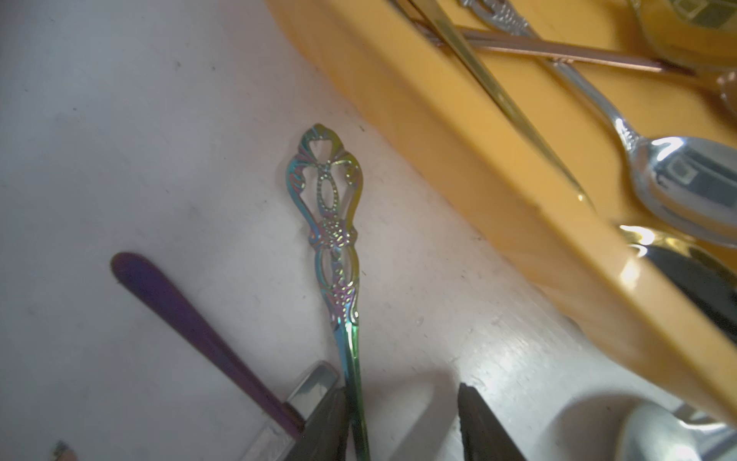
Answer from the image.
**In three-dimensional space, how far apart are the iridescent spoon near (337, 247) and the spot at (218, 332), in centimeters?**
5.5cm

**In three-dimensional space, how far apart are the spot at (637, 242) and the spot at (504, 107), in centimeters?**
6.6cm

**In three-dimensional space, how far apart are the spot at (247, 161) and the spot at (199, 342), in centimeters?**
6.6cm

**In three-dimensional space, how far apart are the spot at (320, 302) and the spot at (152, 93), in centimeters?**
10.2cm

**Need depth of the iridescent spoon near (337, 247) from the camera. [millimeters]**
96mm

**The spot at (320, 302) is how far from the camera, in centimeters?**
9.9cm

